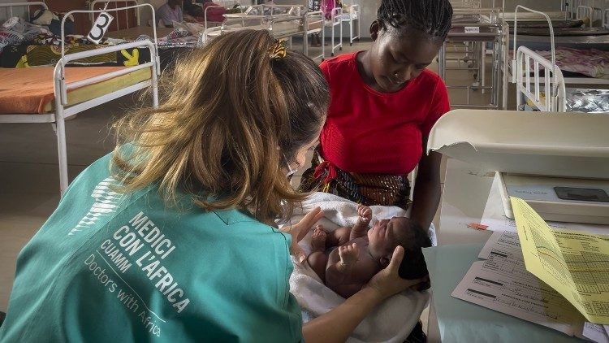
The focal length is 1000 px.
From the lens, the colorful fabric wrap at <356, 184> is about 3.12m away.
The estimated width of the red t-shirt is 0.37m.
